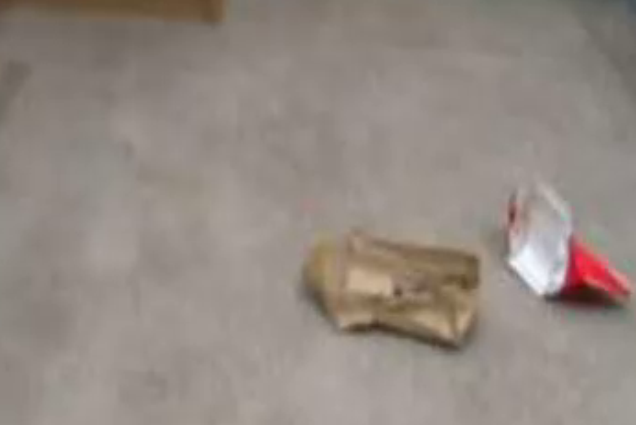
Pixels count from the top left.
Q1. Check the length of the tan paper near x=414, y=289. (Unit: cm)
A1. roughly 17.8 cm

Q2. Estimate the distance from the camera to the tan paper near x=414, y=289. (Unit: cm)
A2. roughly 92.9 cm

